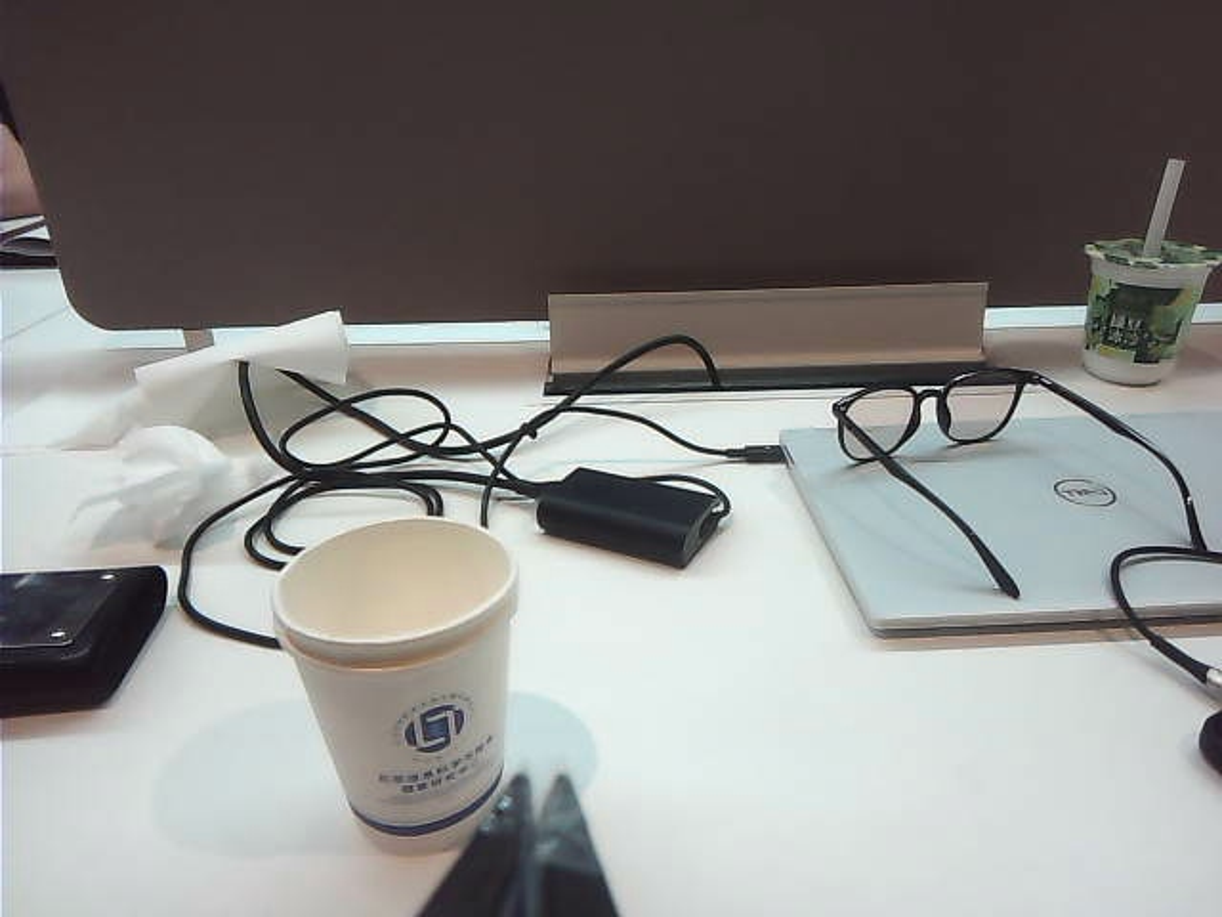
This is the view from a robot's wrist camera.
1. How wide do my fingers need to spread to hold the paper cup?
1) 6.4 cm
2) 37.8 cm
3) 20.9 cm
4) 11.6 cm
1)
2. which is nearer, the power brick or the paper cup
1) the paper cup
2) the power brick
1)
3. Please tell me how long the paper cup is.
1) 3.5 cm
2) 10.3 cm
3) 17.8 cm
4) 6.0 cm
2)
